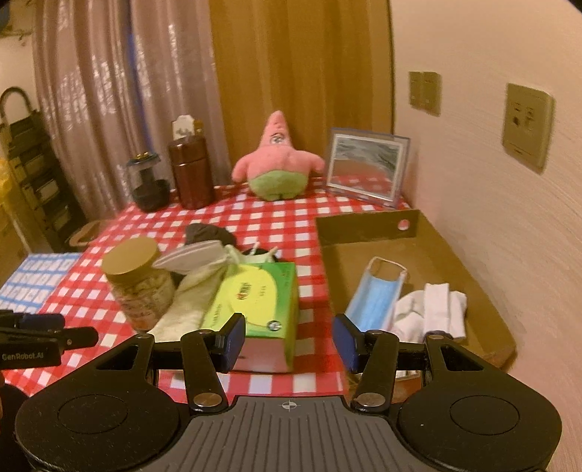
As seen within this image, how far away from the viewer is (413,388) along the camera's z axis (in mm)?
243

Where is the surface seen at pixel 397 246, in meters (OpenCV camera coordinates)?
(0.208, 0.019, 0.516)

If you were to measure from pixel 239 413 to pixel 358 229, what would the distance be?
0.50 meters

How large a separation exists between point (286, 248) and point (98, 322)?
39.9 cm

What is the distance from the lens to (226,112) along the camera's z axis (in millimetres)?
757

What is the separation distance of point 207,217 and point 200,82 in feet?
4.01

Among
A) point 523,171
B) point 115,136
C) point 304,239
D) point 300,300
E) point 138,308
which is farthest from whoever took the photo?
point 115,136

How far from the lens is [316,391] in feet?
0.96

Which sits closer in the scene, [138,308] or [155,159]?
[138,308]

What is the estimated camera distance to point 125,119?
1.50 meters

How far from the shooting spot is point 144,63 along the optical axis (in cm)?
134.0

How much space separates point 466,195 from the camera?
15.36 inches

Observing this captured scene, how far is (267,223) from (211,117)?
1259 millimetres

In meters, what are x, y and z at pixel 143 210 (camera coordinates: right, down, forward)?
(-0.452, -0.084, 0.767)

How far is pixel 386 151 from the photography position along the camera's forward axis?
0.62 m

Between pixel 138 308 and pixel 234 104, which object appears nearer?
pixel 138 308

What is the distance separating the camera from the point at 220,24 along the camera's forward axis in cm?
60.5

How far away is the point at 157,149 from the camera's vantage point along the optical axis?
1.66m

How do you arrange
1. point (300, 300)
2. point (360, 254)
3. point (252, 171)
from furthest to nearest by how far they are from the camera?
point (252, 171) → point (360, 254) → point (300, 300)

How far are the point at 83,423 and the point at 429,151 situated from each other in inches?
25.20

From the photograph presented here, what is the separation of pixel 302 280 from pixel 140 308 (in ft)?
0.88

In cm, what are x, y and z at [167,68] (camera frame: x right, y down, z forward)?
(-76.2, -106.0, 137.9)

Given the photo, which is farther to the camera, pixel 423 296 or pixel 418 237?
pixel 418 237
